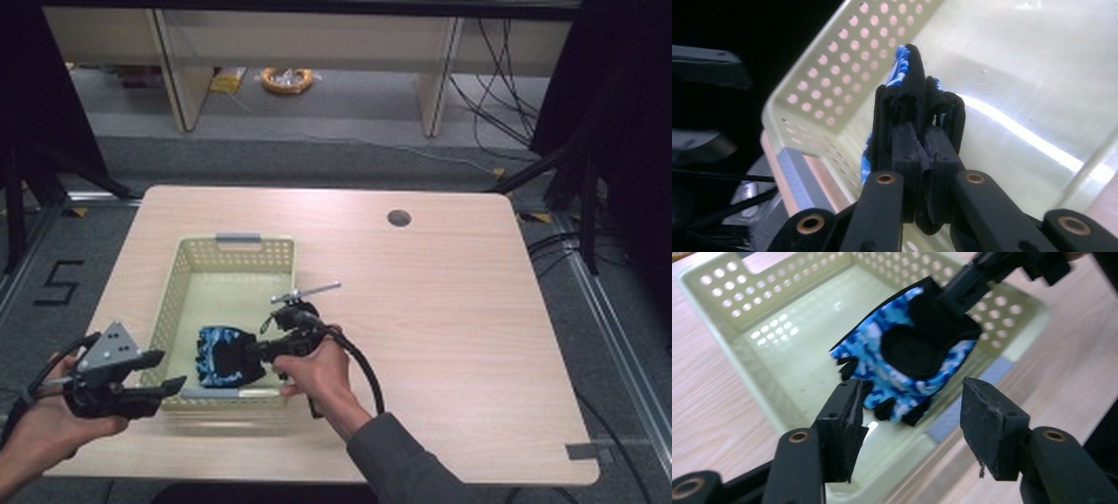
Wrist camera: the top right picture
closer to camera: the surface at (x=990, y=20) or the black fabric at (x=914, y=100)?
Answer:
The black fabric at (x=914, y=100).
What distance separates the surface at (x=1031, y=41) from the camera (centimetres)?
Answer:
Around 18.0 centimetres.
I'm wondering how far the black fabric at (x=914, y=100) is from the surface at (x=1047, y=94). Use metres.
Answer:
Around 0.116 metres.
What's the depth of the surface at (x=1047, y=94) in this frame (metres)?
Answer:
Around 0.161 metres.
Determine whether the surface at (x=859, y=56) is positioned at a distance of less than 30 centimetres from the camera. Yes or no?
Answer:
Yes.
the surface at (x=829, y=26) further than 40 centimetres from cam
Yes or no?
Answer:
No.
